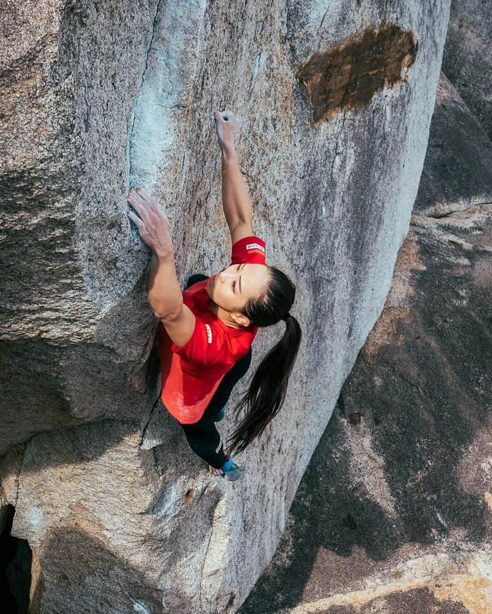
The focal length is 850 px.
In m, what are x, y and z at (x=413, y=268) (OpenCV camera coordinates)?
(1.01, -0.23, 5.07)

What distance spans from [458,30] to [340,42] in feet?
13.6

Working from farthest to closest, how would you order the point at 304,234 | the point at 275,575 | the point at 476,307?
1. the point at 476,307
2. the point at 275,575
3. the point at 304,234

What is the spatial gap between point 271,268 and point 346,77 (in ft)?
5.07

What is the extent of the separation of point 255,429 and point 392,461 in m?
1.84

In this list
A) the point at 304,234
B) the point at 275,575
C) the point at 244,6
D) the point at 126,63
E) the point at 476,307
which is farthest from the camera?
the point at 476,307

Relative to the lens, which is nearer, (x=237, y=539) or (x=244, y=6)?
(x=244, y=6)

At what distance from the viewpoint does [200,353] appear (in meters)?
2.24

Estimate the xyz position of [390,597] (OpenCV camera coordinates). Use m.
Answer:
(0.68, 1.37, 4.02)

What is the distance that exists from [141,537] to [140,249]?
127 cm

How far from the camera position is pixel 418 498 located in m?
4.29

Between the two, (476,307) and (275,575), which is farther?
(476,307)

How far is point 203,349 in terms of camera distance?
88.1 inches

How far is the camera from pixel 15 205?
1796 mm

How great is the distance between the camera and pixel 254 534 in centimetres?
370

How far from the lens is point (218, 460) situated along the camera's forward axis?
2679mm

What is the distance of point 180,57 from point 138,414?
3.53ft

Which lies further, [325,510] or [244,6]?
[325,510]

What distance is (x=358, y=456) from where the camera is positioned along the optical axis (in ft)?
14.3

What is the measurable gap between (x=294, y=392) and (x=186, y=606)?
99 cm

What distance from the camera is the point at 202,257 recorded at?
8.61 ft

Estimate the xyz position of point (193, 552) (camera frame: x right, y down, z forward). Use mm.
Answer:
(-197, 931, 3247)

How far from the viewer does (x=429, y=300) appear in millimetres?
4917
